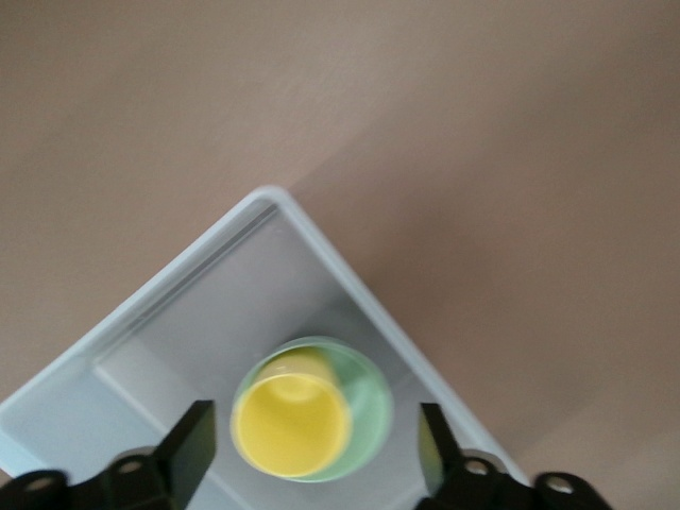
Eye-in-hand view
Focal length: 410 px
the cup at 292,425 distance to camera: 29.7 centimetres
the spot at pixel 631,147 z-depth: 34.3 centimetres
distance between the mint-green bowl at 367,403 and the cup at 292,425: 7.8 centimetres
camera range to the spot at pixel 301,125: 32.1 centimetres
